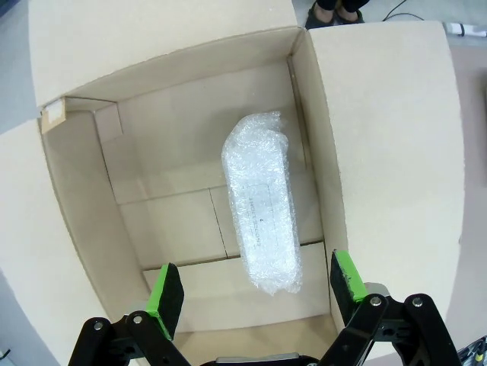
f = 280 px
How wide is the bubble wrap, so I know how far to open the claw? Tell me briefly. I'd estimate 5.5 cm.
